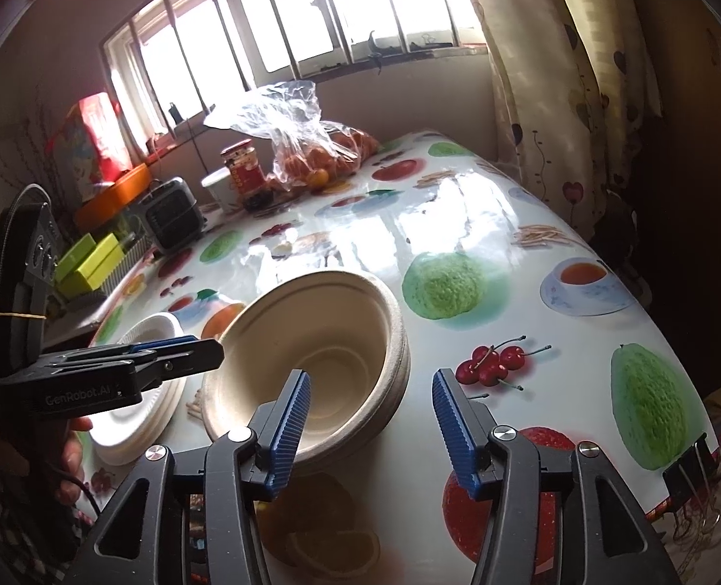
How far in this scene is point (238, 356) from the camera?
0.649ft

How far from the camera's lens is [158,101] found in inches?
23.63

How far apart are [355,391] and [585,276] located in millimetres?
209

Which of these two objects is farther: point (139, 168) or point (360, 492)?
point (139, 168)

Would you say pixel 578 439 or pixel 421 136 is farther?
pixel 421 136

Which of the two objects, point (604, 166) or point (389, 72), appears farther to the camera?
point (389, 72)

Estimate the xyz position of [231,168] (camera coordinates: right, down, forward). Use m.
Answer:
(-0.241, -0.233, 0.485)

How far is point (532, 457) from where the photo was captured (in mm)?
60

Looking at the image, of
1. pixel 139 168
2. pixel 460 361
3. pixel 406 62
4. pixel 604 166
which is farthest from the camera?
pixel 139 168

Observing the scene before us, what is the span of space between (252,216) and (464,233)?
1.301ft

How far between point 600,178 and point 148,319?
2.641 ft

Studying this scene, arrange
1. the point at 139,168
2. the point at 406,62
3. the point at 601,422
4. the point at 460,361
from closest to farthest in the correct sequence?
1. the point at 601,422
2. the point at 460,361
3. the point at 406,62
4. the point at 139,168

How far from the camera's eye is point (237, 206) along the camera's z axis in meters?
0.579

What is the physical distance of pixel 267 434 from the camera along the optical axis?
79 millimetres

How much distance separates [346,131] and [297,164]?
0.417ft

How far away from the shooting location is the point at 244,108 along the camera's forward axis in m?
0.497

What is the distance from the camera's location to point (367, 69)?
23.23 inches

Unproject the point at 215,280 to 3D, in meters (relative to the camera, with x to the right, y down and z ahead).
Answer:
(-0.200, -0.017, 0.378)

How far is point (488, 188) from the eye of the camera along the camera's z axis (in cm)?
34.3

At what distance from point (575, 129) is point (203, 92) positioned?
90.6 cm

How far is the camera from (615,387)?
0.130m

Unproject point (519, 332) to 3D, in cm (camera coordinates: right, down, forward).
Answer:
(11.3, 2.8, 18.9)

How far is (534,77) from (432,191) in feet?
1.049
